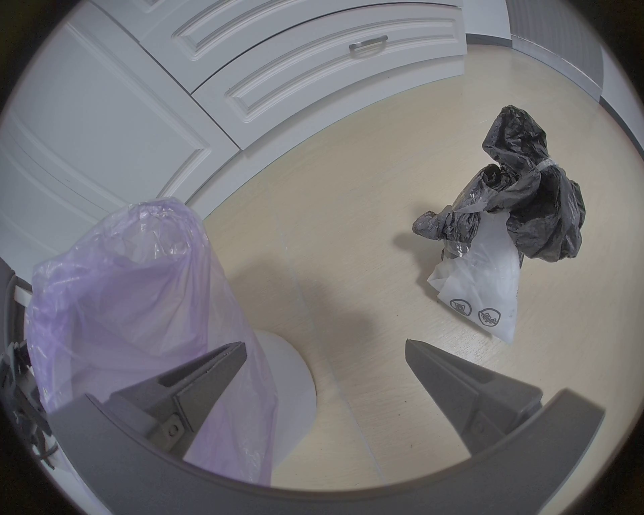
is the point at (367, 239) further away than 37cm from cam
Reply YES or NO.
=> NO
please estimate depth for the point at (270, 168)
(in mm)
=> The depth is 423mm.
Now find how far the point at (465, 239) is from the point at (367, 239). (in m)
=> That's roughly 0.139m.
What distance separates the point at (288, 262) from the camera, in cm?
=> I'd estimate 29.0cm.
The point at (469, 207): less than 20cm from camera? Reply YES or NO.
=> YES
